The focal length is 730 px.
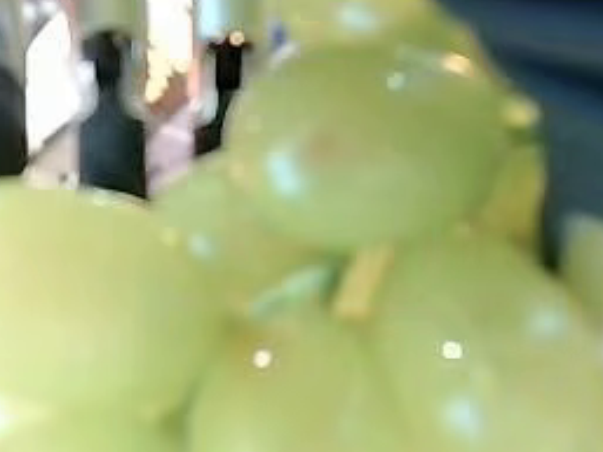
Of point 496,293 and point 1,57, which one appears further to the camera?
point 1,57

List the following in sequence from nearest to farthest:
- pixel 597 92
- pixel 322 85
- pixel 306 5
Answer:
pixel 597 92, pixel 322 85, pixel 306 5

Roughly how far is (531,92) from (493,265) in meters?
0.022

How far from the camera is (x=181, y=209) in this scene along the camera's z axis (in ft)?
0.305

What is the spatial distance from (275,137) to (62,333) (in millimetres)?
32

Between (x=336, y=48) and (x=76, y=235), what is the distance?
3.8 centimetres

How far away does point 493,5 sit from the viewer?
0.208ft

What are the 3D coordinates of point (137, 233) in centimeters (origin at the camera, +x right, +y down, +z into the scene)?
(-1.9, 0.1, 8.3)

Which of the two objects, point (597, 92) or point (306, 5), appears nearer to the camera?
point (597, 92)

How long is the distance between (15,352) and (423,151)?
0.049m

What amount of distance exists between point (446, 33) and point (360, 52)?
0.019m

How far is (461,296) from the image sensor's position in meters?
0.080

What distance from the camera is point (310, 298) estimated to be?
0.088m

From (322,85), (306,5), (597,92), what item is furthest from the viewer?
(306,5)

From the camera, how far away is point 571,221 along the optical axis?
7.7cm

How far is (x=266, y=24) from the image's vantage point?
0.396ft

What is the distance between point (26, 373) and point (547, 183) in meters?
0.058

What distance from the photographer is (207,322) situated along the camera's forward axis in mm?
85

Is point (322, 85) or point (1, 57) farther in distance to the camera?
point (1, 57)

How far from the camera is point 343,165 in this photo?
8.1 cm

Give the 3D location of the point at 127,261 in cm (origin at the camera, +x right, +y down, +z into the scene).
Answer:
(-2.0, 0.4, 8.0)

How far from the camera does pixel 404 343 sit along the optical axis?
8.1 centimetres

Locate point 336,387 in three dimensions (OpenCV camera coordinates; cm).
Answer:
(0.4, 1.7, 8.0)
